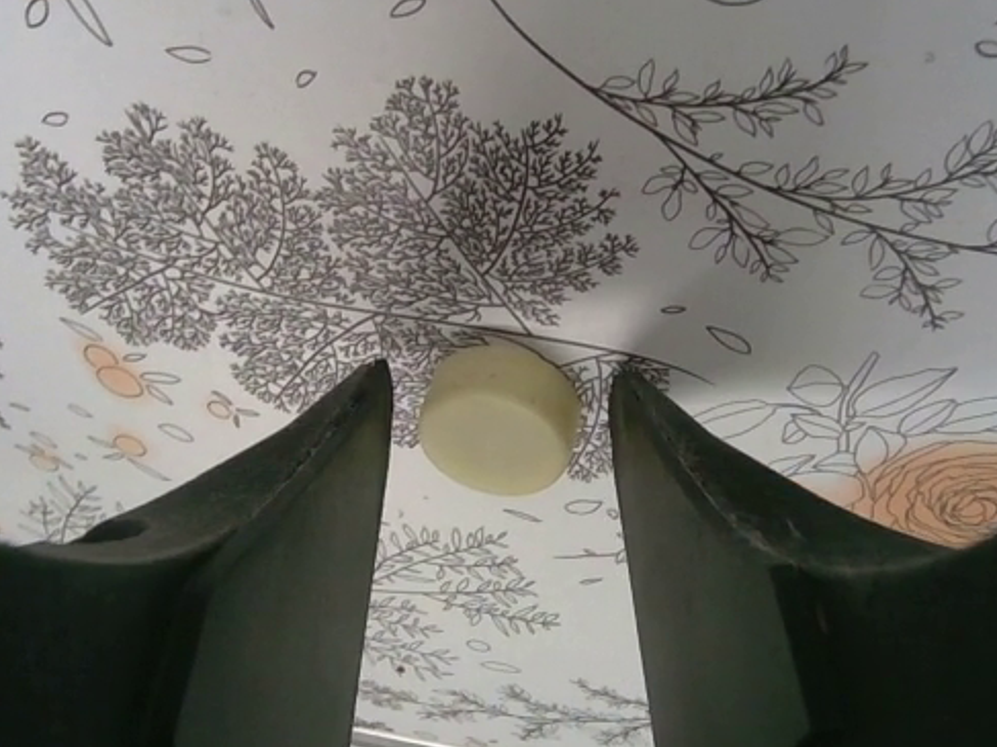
<question>How far does the camera sit from the pale yellow round plastic cap? Answer in cm.</question>
<answer>14.0 cm</answer>
<question>Confirm or deny: the pale yellow round plastic cap is wider than 1.7 cm.</question>
<answer>Yes</answer>
